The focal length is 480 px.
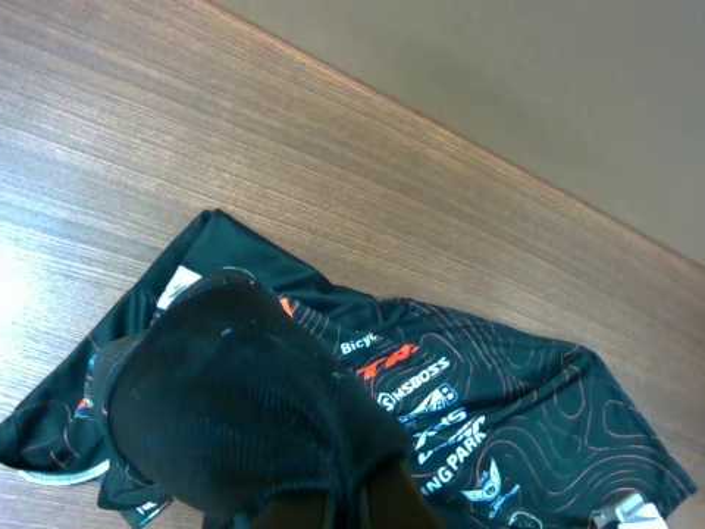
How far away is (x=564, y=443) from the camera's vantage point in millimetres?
478

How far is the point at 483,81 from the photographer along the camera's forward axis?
1.423 ft

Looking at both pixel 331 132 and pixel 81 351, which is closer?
pixel 81 351

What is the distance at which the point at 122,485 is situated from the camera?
0.32 m

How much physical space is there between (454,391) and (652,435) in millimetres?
259

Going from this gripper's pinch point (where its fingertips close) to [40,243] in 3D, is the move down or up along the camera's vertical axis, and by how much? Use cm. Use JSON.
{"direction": "up", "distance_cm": 5.0}

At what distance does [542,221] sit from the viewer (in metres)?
0.53

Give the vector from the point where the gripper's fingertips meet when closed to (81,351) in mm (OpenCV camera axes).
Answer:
(-193, 28, 243)

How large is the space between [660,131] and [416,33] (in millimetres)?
237

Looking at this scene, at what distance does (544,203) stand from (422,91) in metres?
0.19

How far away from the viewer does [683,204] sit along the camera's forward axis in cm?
51.4

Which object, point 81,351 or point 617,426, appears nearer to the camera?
point 81,351

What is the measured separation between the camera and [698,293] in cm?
60.3

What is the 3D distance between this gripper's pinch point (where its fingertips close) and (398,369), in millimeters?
337

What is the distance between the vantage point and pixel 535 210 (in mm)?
533

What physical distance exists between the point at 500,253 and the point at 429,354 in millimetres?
142

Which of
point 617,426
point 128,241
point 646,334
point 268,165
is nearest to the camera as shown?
point 128,241

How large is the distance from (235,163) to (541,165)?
329 mm

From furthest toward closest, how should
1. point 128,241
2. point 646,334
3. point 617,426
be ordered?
point 646,334 > point 617,426 > point 128,241

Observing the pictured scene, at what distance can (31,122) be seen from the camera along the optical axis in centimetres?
36.9

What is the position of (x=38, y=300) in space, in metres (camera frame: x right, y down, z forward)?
(-0.227, 0.026, 0.342)

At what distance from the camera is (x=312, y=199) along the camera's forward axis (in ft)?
1.44

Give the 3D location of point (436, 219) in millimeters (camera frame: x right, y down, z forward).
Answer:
(85, -45, 483)

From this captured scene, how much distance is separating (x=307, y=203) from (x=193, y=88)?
143mm

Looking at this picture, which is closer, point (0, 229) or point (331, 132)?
point (0, 229)

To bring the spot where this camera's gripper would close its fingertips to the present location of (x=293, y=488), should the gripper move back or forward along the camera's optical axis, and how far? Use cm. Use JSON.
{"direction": "back", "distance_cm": 3.2}

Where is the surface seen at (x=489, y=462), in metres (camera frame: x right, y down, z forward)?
(0.128, 0.184, 0.442)
